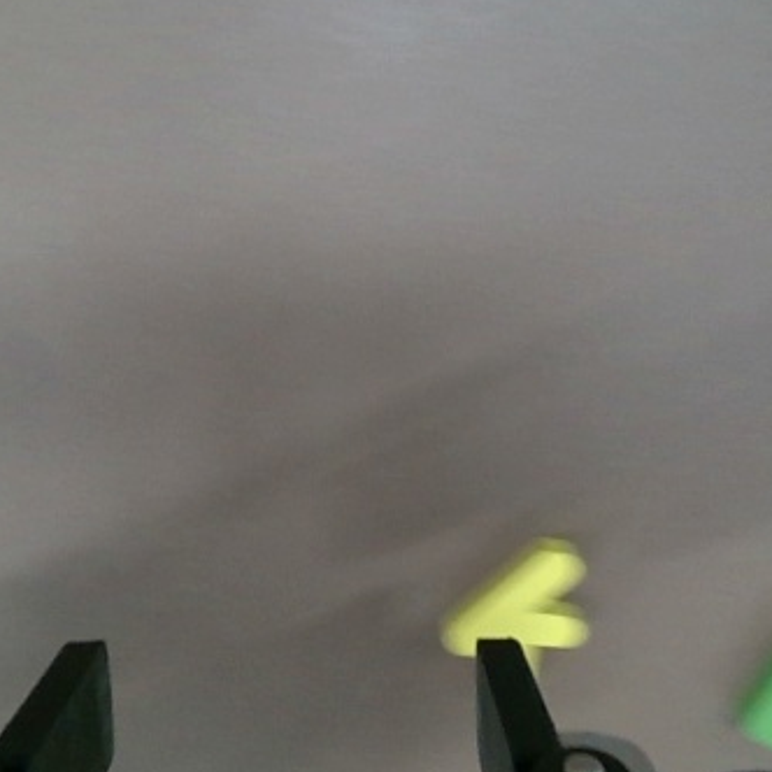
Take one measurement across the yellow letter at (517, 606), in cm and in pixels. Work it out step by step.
Actual size ~ 2.0 cm
Opposite edges: (493, 577), (555, 650)
Size in pixels = sqrt((555 - 493)**2 + (650 - 577)**2) = 96 px
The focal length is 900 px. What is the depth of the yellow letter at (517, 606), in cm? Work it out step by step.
Distance = focal length * actual size / size in pixels = 900 * 2.0 / 96 = 18.8 cm
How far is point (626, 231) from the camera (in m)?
0.171
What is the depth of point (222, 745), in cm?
20.5
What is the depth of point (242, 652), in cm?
19.8
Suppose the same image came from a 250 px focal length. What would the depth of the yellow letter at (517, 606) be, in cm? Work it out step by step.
Distance = focal length * actual size / size in pixels = 250 * 2.0 / 96 = 5.2 cm
